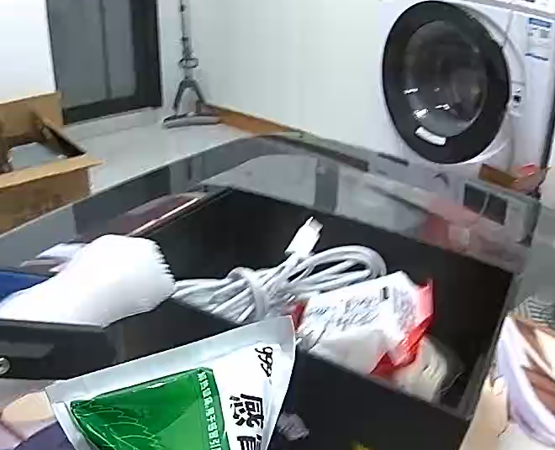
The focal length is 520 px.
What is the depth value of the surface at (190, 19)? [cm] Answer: Approximately 242.1 cm
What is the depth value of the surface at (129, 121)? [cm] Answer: Approximately 245.2 cm
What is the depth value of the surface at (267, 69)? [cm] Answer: Approximately 217.5 cm
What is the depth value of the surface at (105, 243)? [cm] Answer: Approximately 18.8 cm
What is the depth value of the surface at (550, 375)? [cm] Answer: Approximately 28.4 cm
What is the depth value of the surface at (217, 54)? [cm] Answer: Approximately 236.8 cm
